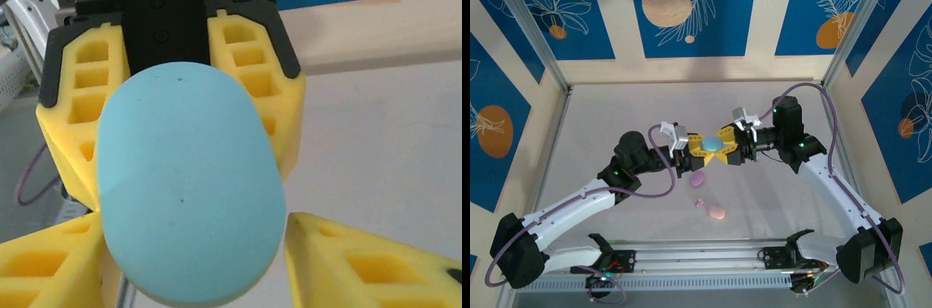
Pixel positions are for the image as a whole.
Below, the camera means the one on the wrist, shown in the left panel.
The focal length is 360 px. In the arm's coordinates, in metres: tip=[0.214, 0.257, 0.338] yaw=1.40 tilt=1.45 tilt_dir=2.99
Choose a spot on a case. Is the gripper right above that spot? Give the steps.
Case: at (189, 183)
Going straight down, the gripper lands at: (206, 229)
Offset right in the image ≈ 0.000 m
Offset up in the image ≈ -0.008 m, ignoring height (the point only appears above the landing spot because of the viewpoint)
Image right, in the arm's axes = (cos(yaw), sin(yaw)) = (cos(1.40), sin(1.40)) = (0.170, 0.985)
Image up, in the arm's axes = (-sin(yaw), cos(yaw)) = (-0.985, 0.170)
Move = offset right × image right + offset up × image up = 0.000 × (0.170, 0.985) + (-0.008) × (-0.985, 0.170) = (0.008, -0.001) m
Target = tip + move = (0.214, 0.257) + (0.008, -0.001) = (0.222, 0.256) m
Length of the move = √(0.008² + (-0.001)²) = 0.008 m
Lined up (within 0.02 m)? 0.008 < 0.02, so yes
